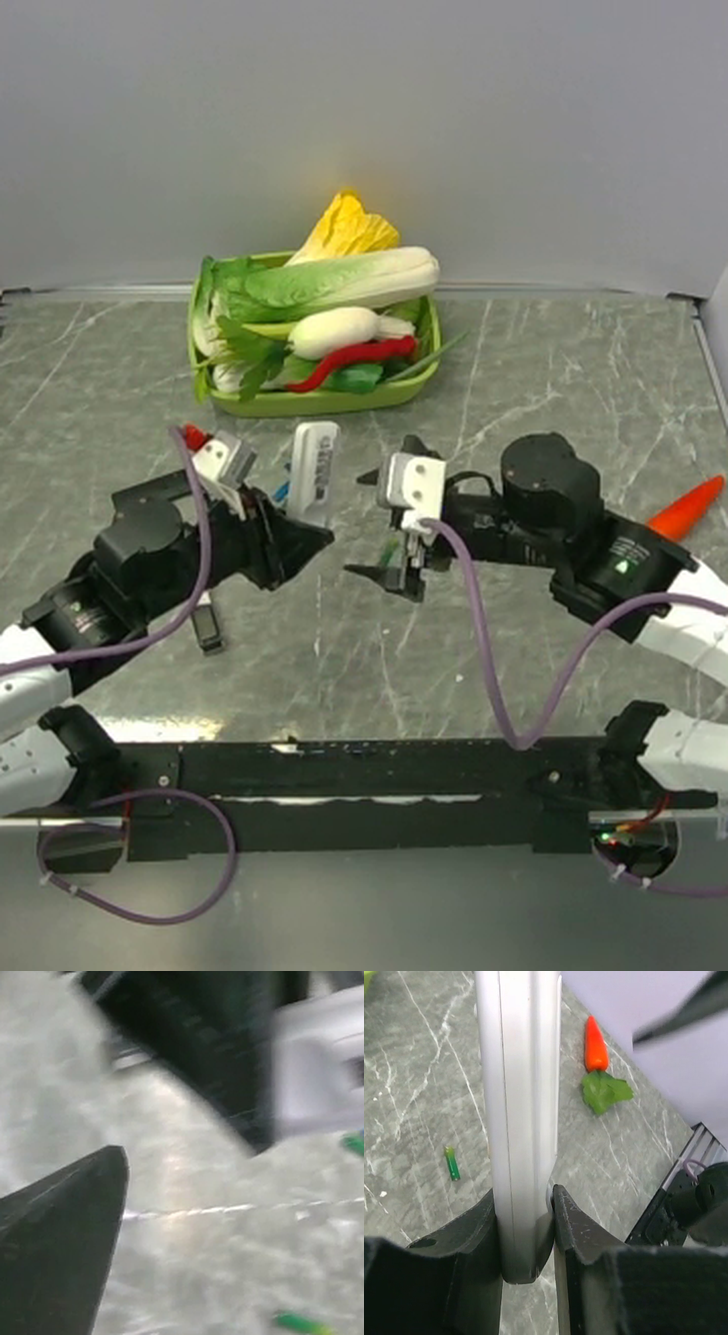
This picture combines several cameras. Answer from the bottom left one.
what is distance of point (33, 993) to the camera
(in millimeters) 460
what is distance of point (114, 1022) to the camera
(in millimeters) 188
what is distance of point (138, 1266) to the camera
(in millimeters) 409
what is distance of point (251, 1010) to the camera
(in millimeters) 171
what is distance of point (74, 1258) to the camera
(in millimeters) 125
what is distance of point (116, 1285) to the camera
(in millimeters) 404
